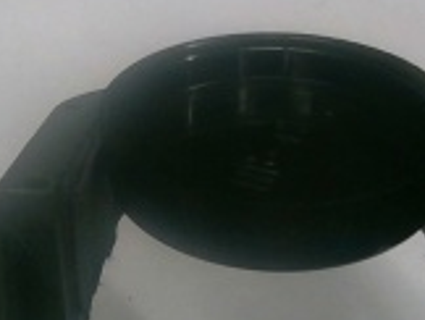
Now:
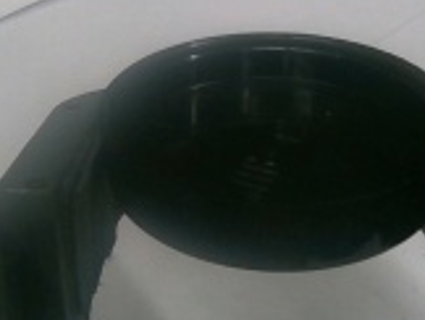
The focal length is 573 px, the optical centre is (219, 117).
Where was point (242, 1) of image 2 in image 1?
out of view
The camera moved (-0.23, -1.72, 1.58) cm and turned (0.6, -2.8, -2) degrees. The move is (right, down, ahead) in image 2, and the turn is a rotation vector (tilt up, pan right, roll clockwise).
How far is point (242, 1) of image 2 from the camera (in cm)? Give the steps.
Match in image 1: out of view, so can't triangulate
Depth ≈ 23.0 cm
